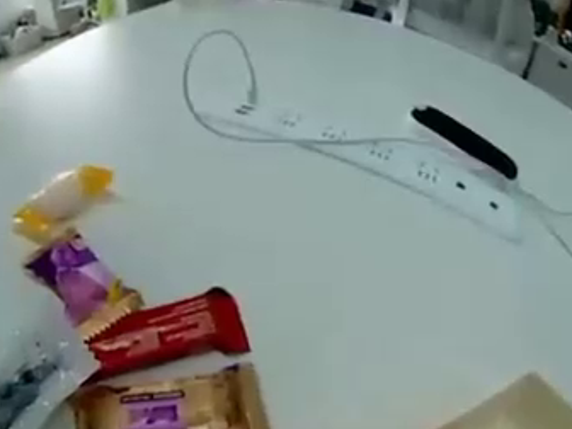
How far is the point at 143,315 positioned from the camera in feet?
0.52

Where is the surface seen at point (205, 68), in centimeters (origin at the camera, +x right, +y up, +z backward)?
(-8.9, 18.0, -40.7)

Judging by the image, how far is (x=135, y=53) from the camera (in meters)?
0.46

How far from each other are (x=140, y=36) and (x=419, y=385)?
0.62 meters

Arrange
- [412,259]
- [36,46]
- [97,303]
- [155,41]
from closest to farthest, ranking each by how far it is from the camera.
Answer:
[97,303] < [412,259] < [155,41] < [36,46]

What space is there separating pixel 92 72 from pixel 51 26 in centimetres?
411.5

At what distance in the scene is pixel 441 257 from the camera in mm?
223

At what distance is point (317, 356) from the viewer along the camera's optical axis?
166mm

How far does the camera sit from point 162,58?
43.7 centimetres

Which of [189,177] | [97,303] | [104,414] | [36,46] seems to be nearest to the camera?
[104,414]

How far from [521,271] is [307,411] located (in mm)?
191

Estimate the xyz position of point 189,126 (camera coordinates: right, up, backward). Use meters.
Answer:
(-0.081, 0.080, -0.305)

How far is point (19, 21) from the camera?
304.3 centimetres

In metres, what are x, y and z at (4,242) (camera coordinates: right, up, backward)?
(-0.197, -0.009, -0.199)

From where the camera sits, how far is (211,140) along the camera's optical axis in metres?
0.29

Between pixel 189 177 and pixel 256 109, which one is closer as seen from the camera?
pixel 189 177

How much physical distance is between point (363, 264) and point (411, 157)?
0.453 feet

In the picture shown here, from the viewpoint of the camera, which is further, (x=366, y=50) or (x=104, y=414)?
(x=366, y=50)

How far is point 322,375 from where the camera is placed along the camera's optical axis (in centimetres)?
15.9

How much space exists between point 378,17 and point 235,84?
5.601 ft

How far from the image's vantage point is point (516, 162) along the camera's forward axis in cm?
33.9

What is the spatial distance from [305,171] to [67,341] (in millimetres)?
196

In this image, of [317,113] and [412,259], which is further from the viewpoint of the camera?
[317,113]
